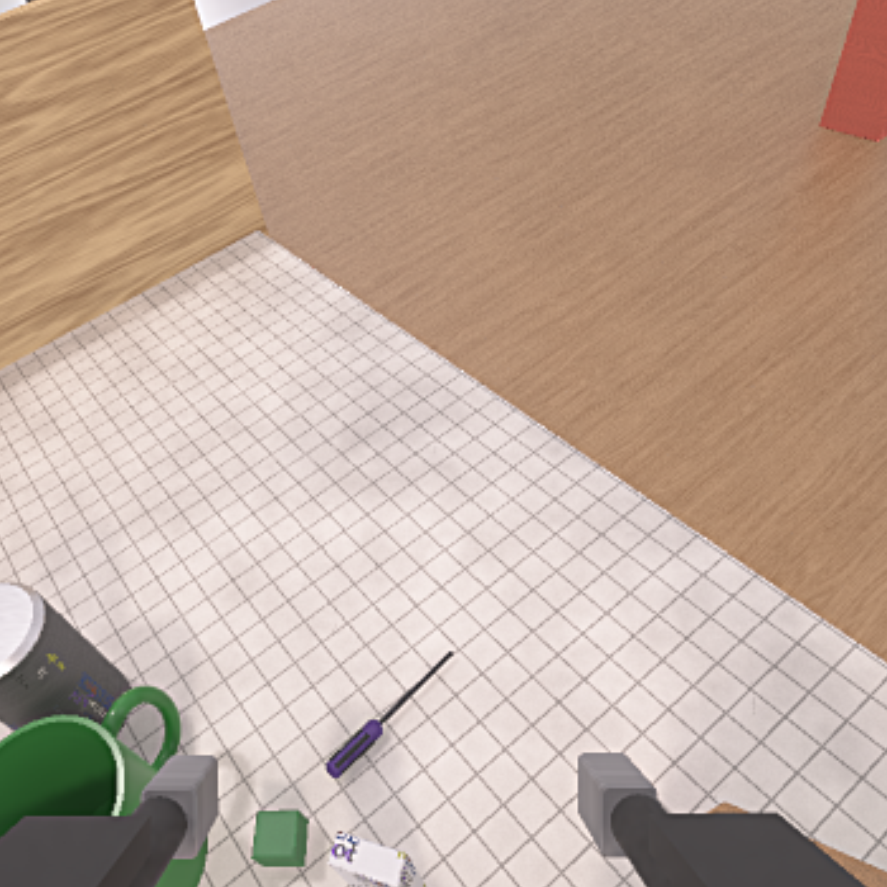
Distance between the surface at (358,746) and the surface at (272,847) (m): 0.074
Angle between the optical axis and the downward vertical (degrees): 43
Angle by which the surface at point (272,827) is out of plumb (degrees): 90
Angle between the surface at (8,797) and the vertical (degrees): 0
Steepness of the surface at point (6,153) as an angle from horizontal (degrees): 90
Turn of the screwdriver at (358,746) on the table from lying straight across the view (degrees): 46
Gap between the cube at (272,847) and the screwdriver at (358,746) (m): 0.027
